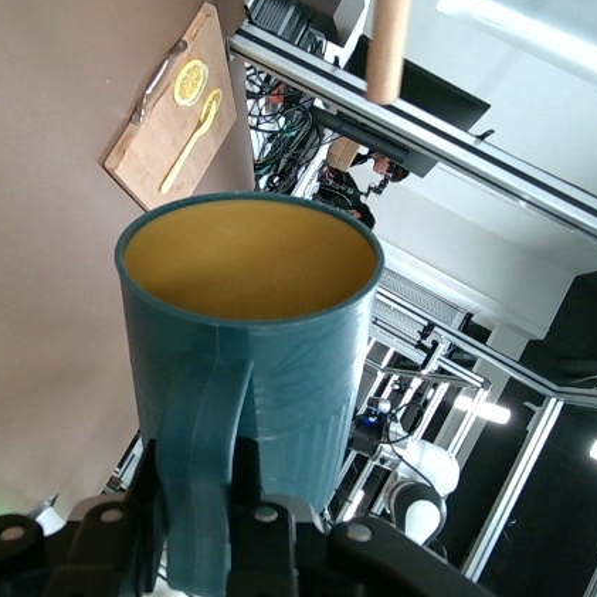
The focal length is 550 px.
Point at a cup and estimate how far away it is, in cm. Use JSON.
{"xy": [248, 288], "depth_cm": 21.2}
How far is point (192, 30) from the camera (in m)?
0.653
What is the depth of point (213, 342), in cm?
13.8
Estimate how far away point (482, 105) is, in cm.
113.5
